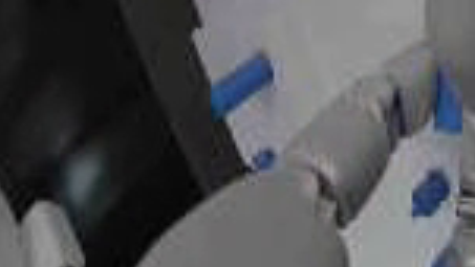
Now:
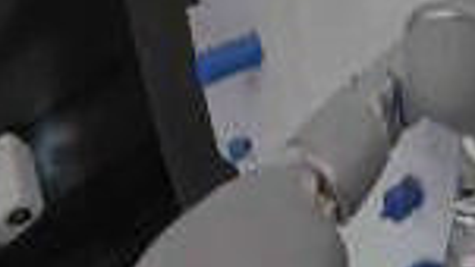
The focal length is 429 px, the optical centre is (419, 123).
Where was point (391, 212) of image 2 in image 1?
[421, 206]
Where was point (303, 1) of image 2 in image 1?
[304, 16]
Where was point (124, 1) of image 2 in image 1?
[127, 27]
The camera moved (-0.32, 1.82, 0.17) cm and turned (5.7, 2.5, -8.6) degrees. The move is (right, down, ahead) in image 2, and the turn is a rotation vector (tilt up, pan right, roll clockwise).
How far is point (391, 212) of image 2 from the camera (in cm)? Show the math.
Same point in image 1: (421, 206)
Lens distortion: too large to triangulate
Depth by eye ≈ 18.6 cm
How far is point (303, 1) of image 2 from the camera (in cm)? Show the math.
Same point in image 1: (304, 16)
Lens distortion: too large to triangulate
Depth by eye ≈ 21.2 cm
